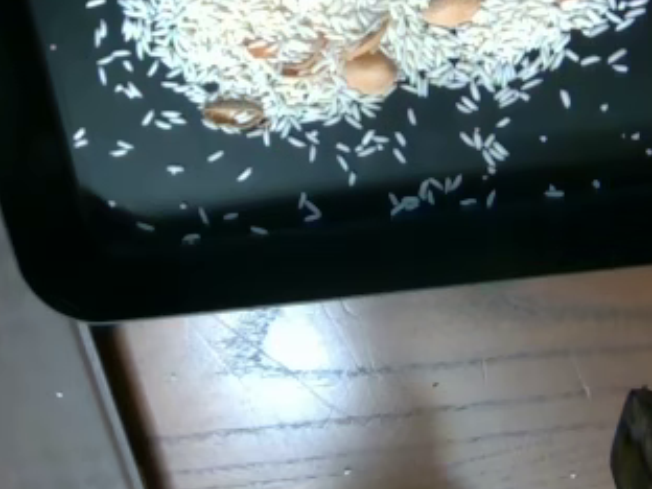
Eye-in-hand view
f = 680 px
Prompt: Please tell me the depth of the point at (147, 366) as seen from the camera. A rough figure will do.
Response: The depth is 28 centimeters.

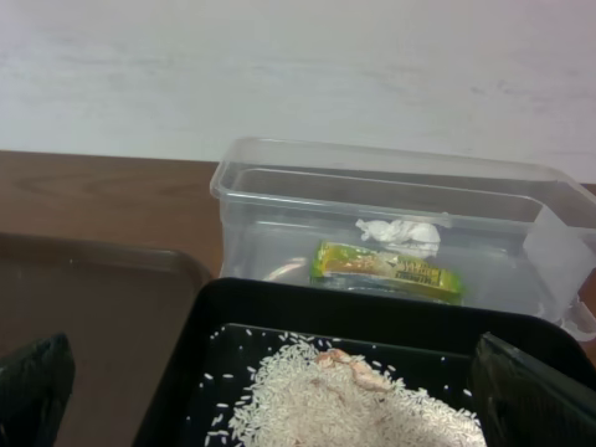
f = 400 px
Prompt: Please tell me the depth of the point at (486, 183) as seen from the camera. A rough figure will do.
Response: The depth is 41 centimeters.

